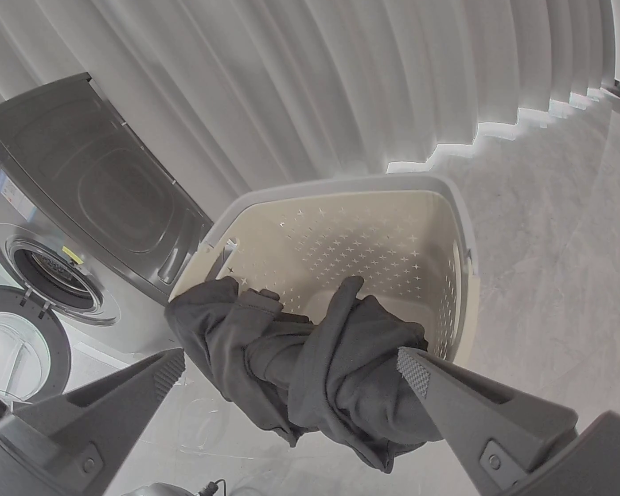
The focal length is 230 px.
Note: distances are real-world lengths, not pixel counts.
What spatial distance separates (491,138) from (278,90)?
83.1 cm

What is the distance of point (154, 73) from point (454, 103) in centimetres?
97.8

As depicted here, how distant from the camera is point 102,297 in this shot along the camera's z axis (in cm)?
46.9

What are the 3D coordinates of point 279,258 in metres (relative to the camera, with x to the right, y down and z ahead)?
(-0.066, 0.023, 0.506)

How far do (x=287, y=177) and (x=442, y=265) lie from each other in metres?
0.647

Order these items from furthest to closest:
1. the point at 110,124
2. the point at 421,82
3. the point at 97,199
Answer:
the point at 421,82 > the point at 110,124 > the point at 97,199

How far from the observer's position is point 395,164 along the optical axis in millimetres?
808

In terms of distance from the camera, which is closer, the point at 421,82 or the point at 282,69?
the point at 282,69

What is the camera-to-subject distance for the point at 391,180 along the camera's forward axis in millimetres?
284

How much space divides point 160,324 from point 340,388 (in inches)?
24.45

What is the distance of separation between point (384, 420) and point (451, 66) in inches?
35.00

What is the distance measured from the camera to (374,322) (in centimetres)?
19.1

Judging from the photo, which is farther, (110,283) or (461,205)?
(110,283)

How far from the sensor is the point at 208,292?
0.331 m

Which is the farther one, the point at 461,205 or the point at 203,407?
the point at 203,407

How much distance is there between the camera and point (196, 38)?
44.5 cm

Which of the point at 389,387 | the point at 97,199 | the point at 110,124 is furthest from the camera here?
the point at 110,124

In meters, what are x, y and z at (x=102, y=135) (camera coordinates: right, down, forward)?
(-0.540, -0.291, 0.418)

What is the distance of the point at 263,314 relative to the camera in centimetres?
24.0

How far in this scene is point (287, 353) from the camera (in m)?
0.223

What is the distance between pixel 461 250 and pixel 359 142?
592 millimetres

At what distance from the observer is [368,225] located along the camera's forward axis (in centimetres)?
36.7

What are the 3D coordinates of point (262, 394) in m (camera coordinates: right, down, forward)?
(-0.047, 0.154, 0.214)
